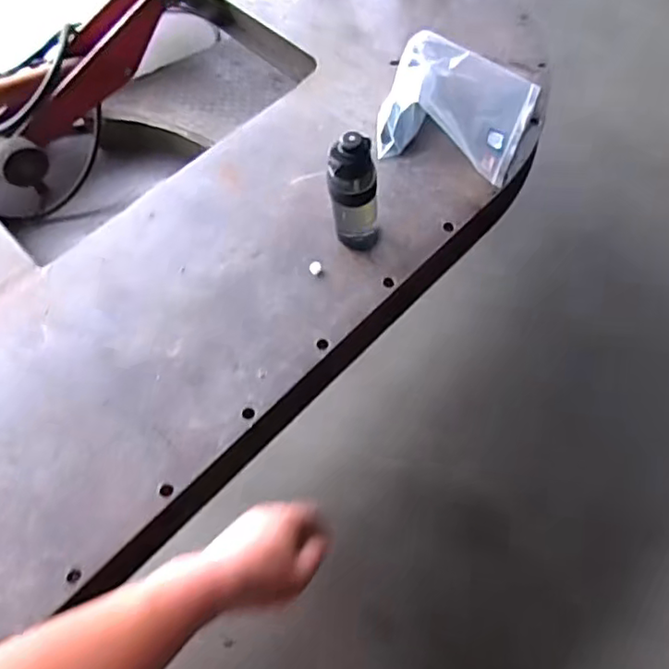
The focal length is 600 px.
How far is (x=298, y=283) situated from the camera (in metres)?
1.052

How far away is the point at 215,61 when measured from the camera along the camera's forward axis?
2.027m

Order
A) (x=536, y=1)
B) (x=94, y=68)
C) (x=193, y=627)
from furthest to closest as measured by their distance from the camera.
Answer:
(x=536, y=1)
(x=94, y=68)
(x=193, y=627)

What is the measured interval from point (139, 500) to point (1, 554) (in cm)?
19.9

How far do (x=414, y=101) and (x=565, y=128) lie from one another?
34.25 inches

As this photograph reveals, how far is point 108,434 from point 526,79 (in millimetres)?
1001

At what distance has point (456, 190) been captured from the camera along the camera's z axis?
3.552 ft

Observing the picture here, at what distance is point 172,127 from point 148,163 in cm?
13.7

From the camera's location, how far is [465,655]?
56.86 inches

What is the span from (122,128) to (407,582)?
1.445 metres

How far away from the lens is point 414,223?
106.4cm

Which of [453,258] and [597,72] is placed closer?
[453,258]

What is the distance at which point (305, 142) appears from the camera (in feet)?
3.821

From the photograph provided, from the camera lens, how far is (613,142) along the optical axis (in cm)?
169.4

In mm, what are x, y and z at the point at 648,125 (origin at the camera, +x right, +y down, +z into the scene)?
(907, -606, 1655)

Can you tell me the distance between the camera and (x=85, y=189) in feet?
6.075

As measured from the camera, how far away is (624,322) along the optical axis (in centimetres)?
174.7

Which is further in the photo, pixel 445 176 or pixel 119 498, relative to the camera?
pixel 445 176

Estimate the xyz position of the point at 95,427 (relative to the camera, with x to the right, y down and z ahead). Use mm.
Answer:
(-362, 139, 961)

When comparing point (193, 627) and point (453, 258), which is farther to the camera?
point (453, 258)

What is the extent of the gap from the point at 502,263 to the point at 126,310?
1178mm

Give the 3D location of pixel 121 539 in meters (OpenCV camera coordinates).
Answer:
(-0.299, 0.287, 0.897)

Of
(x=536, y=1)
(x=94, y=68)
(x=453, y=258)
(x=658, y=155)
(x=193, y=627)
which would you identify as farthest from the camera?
(x=536, y=1)
